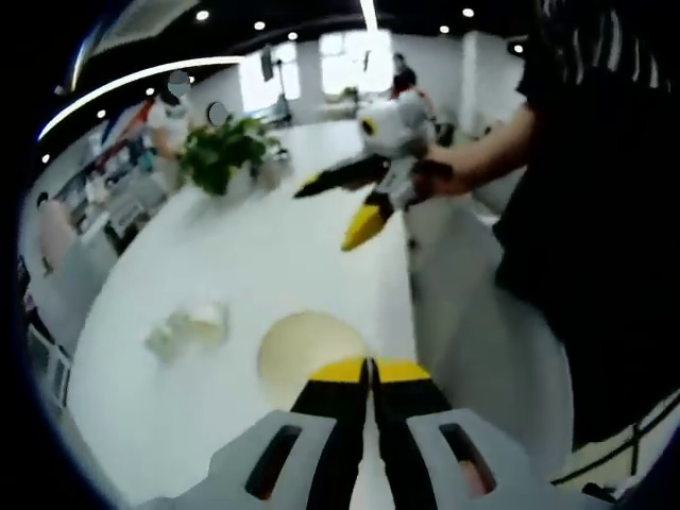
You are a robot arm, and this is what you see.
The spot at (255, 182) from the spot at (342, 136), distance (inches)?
around 26.3 inches
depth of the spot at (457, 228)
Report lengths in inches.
around 13.2 inches
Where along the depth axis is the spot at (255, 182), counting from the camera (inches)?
around 30.7 inches
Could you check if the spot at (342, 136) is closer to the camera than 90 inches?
yes
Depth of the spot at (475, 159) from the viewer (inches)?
around 9.8 inches
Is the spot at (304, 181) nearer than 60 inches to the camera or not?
yes
